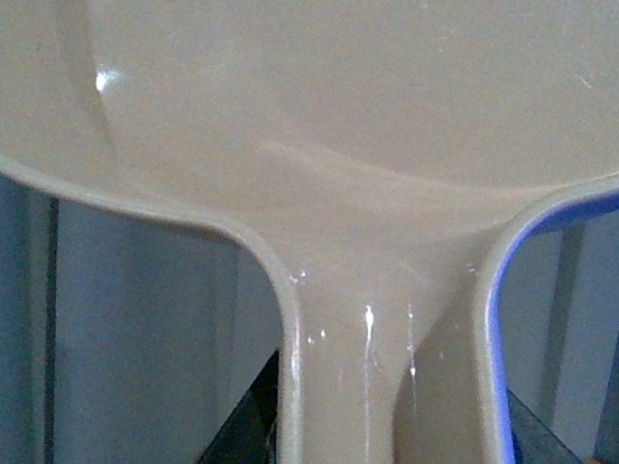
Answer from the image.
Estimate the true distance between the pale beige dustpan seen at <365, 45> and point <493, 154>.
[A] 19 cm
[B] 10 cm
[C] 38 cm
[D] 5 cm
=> [D] 5 cm
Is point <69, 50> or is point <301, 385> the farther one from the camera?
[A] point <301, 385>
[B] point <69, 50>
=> [B] point <69, 50>
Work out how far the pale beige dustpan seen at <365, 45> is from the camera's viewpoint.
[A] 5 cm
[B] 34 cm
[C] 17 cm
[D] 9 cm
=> [C] 17 cm
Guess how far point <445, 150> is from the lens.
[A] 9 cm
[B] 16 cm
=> [B] 16 cm
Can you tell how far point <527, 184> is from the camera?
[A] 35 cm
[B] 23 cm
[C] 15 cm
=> [C] 15 cm
